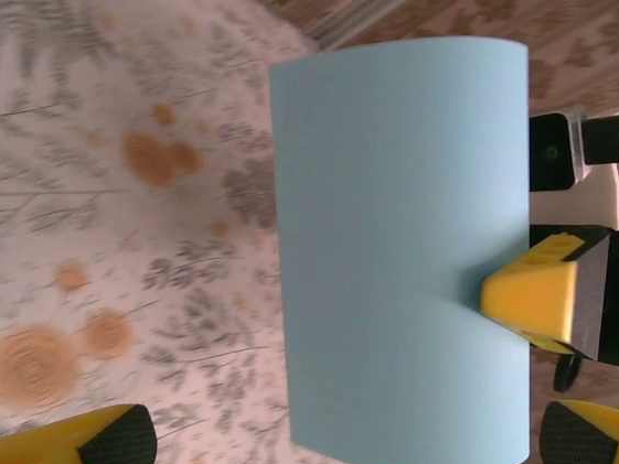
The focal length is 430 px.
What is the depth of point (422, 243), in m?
0.178
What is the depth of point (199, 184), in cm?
36.2
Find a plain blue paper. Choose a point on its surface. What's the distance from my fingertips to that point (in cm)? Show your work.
Where the fingertips would meet: at (346, 422), depth ≈ 9.4 cm
Plain blue paper: at (402, 137), depth ≈ 17.2 cm
Ahead = object depth − fingertip depth = 17.2 − 9.4 = 7.8 cm
Right of the fingertips ≈ 2.4 cm
Down from the fingertips ≈ -8.6 cm
Straight-line distance = √(ahead² + right² + down²) = √(7.8² + 2.4² + (-8.6)²) = 11.9 cm
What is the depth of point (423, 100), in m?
0.169
